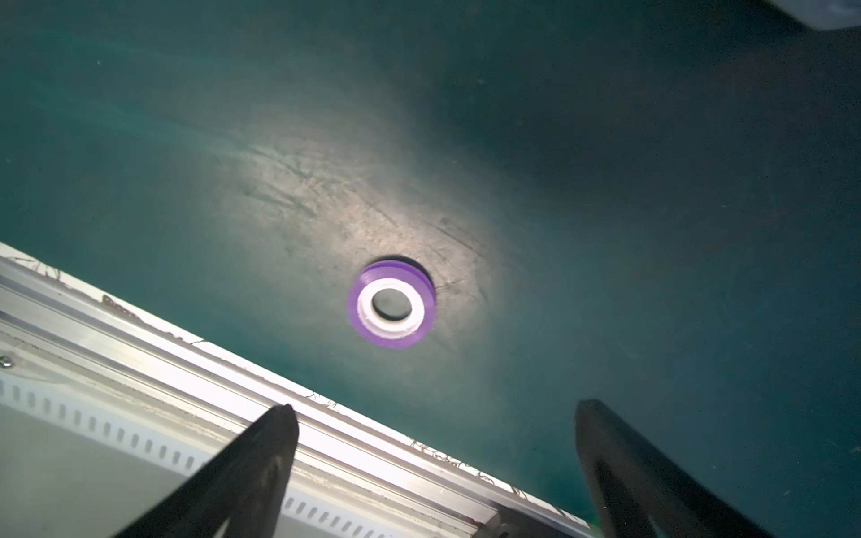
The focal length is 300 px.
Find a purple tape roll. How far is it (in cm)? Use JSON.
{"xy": [384, 275], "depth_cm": 17.4}
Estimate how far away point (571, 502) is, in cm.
25.2
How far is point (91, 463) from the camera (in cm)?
25.2
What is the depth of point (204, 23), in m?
0.14
